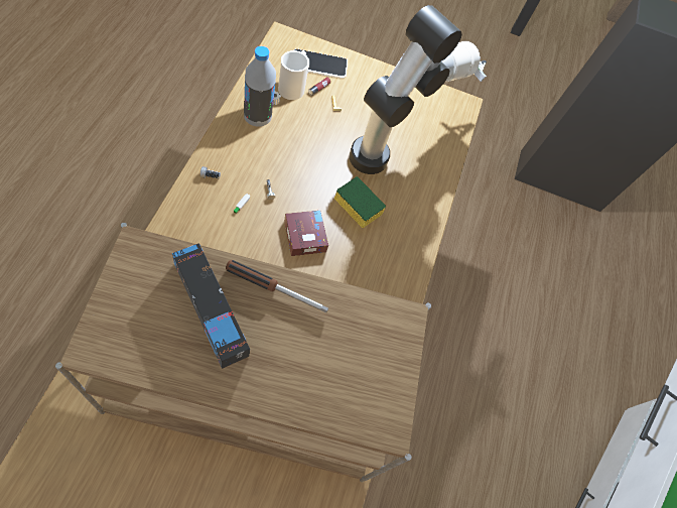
* **viewer distance to the box near <211, 305>:** 0.76 meters
* **the surface at <362, 49> camera depth:** 2.61 meters
* **range the mug near <290, 79> to the box near <211, 305>:** 0.75 meters
* **the screwdriver near <268, 282> observed depth:** 0.80 meters
* **lens-to-surface at <337, 157> distance:** 1.32 meters
* **the mug near <290, 79> distance from viewpoint:** 1.32 meters
* **closer one (the sponge near <360, 202>, the surface at <595, 393>):** The sponge near <360, 202>
* **measured depth of the surface at <374, 278>:** 1.19 meters
